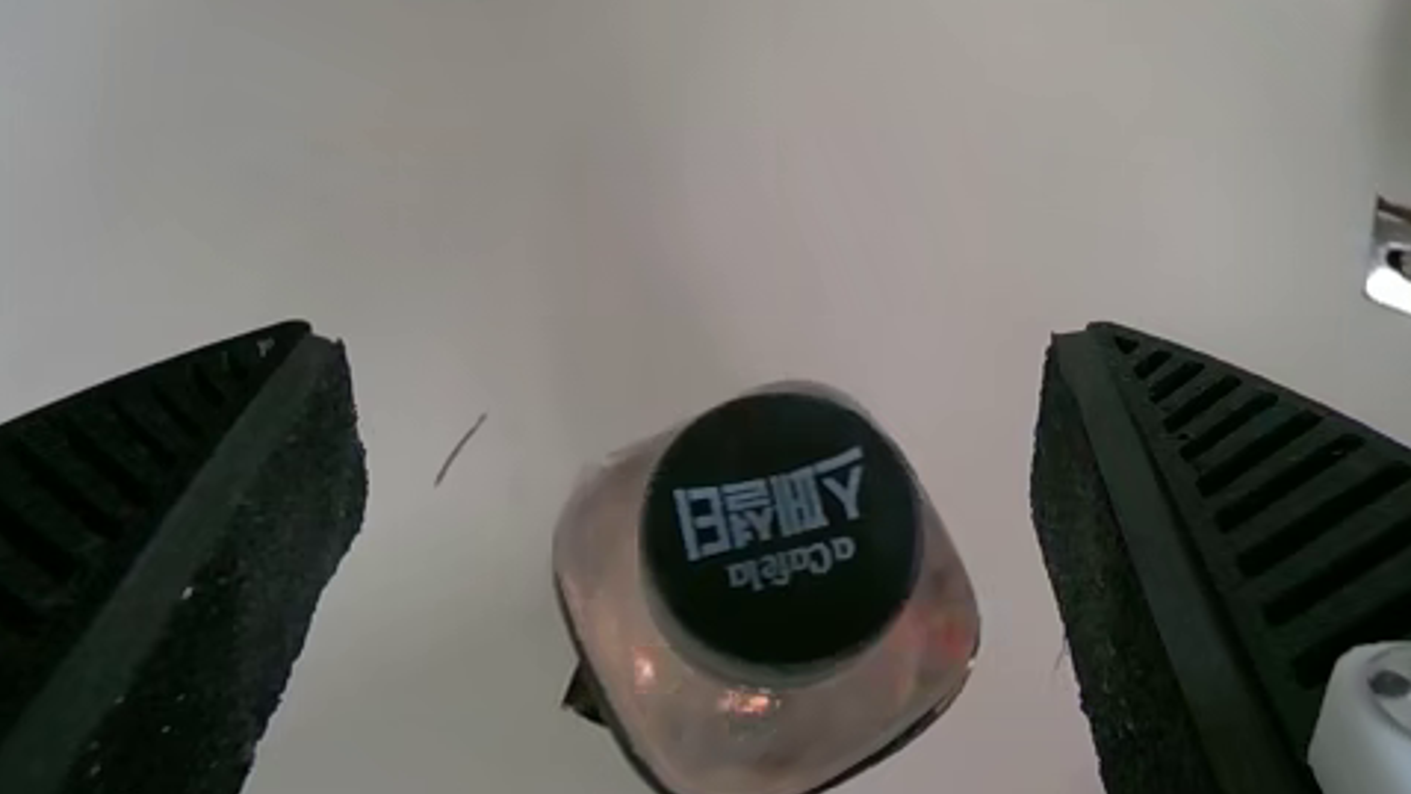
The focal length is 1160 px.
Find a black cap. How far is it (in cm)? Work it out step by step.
Position in the image: (780, 532)
Edges: (642, 531), (919, 531)
Size in the image = 919 - 642 = 277 px
Real size ≈ 3.8 cm
Depth = focal length × real size / size in the image = 1160 × 3.8 / 277 = 15.9 cm
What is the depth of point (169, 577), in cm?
8.3
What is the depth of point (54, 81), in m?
0.36
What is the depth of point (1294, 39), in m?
0.40
